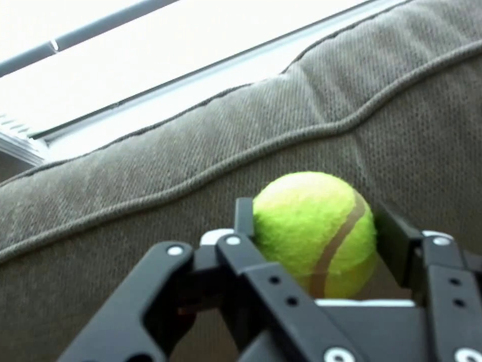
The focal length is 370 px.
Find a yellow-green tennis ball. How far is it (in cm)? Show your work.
Location: (313, 212)
Endpoints: (266, 187), (371, 274)
Span in the image = √((371 - 266)² + (274 - 187)²) = 136 px
Actual span ≈ 5.9 cm
Depth = focal length · actual span / span in the image = 370 · 5.9 / 136 = 16.1 cm
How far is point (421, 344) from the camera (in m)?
0.083
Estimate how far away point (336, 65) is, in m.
0.283
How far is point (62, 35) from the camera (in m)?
0.504
